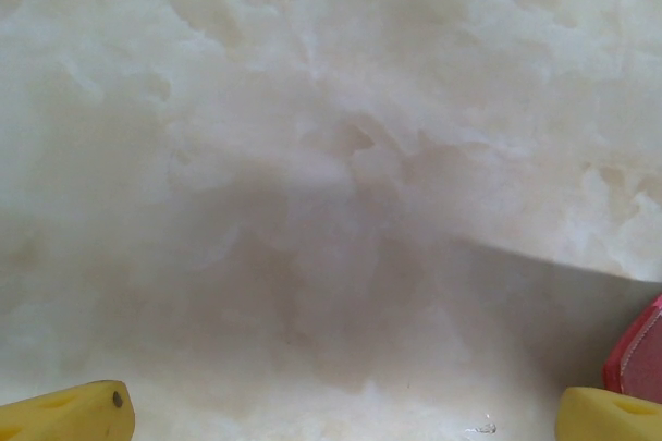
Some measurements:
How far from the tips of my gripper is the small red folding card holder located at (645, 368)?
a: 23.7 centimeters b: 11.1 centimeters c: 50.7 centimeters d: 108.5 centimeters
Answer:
b
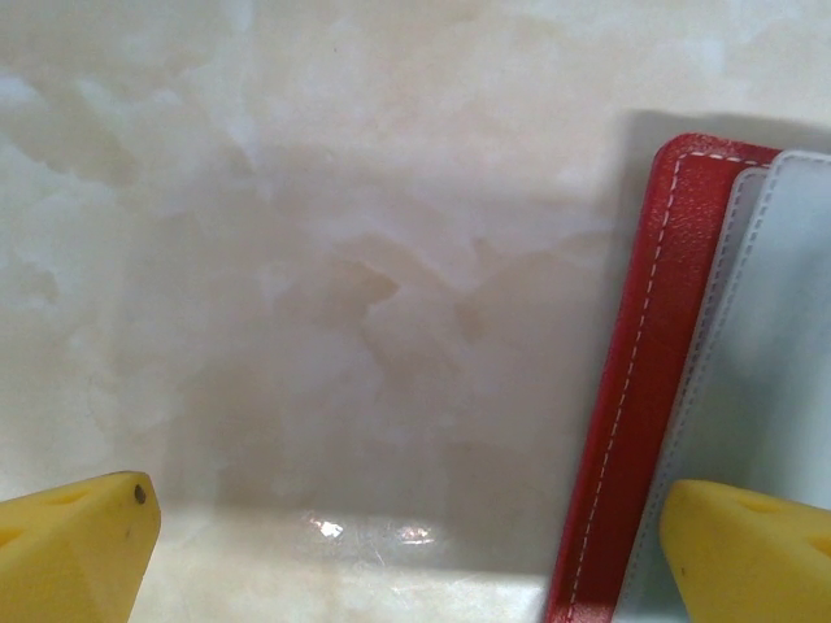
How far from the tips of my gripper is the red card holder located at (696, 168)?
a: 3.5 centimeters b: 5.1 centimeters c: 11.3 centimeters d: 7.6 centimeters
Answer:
d
